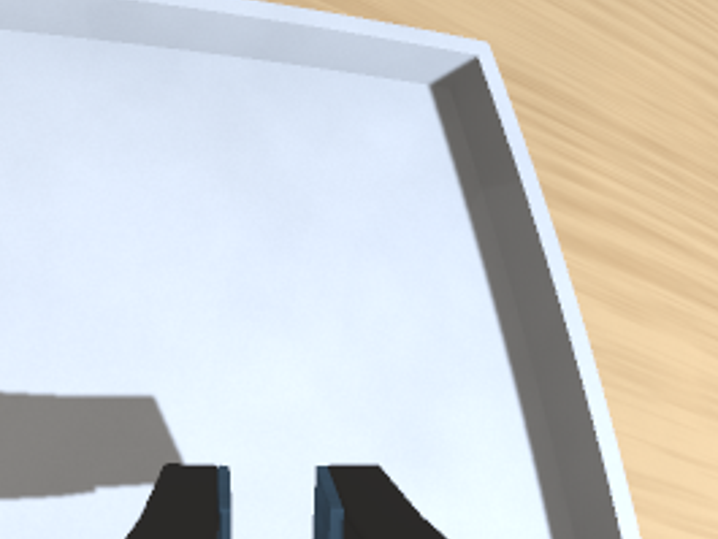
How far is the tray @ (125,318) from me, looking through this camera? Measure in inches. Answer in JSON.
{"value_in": 6.9}
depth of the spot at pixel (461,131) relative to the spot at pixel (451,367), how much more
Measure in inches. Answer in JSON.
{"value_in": 1.5}
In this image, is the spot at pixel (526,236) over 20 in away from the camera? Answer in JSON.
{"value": false}
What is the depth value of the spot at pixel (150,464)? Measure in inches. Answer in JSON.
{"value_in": 6.4}
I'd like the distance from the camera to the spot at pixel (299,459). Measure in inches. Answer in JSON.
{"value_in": 7.0}
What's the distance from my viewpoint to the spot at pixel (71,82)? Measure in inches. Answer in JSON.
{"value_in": 7.6}
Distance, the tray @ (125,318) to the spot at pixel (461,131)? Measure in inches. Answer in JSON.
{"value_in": 4.3}
